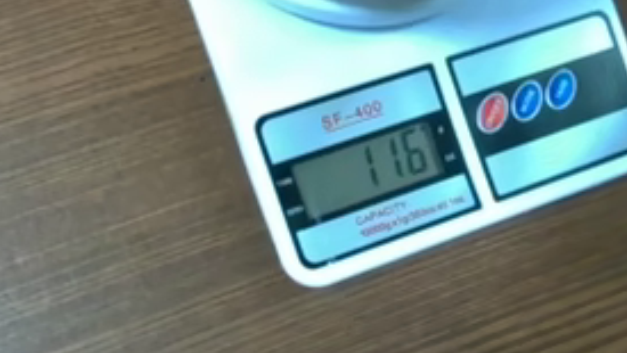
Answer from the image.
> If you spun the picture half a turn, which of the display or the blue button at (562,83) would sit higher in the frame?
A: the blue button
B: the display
B
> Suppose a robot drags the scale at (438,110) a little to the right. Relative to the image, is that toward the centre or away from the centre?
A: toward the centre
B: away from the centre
B
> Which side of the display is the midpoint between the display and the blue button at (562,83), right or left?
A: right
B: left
A
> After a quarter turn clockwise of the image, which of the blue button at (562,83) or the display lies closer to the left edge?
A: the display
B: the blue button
A
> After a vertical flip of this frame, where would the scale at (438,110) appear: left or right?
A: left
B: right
B
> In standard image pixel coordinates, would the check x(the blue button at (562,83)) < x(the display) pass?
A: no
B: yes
A
